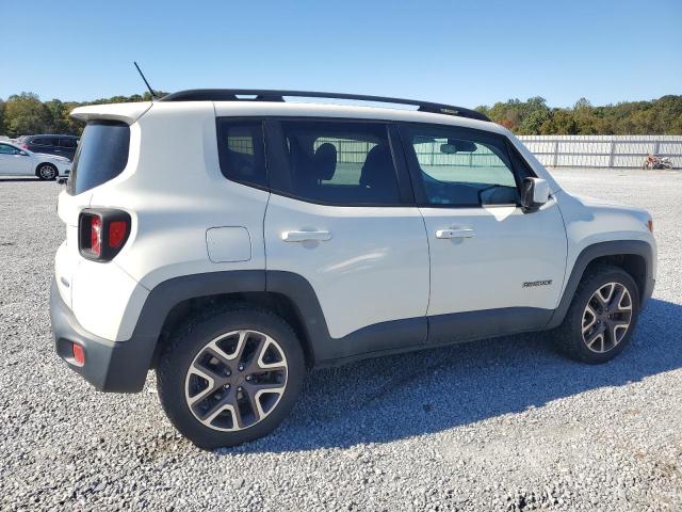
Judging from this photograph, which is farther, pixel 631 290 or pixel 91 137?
pixel 631 290

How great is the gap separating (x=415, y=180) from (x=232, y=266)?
1.28m

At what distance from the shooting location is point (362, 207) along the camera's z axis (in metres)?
3.07

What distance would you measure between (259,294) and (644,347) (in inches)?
131

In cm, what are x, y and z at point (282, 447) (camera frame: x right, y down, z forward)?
(-32, 105, 290)

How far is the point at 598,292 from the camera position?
3.96 m

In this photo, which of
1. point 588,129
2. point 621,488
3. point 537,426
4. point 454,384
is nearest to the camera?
point 621,488

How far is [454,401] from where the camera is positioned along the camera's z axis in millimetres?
3420

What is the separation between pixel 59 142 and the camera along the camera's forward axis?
68.5ft

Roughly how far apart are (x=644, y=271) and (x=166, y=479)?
3750 millimetres

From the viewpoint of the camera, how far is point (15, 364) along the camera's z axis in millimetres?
3852

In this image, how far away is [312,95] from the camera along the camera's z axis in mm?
3139

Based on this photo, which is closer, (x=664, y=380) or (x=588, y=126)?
(x=664, y=380)

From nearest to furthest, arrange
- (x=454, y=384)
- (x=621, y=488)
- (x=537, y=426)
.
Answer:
(x=621, y=488)
(x=537, y=426)
(x=454, y=384)

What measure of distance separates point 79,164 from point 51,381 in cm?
160

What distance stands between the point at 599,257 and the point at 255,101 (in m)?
2.81

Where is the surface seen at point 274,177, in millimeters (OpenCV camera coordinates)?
(-361, -425, 2863)

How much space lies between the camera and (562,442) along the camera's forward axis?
2947 millimetres

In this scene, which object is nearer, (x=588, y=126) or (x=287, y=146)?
(x=287, y=146)

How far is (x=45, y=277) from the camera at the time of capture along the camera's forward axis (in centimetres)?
627

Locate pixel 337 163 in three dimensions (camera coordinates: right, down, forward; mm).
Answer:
(-22, -542, 3107)

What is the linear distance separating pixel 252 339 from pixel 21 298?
3808 millimetres

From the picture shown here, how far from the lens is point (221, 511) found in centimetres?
238
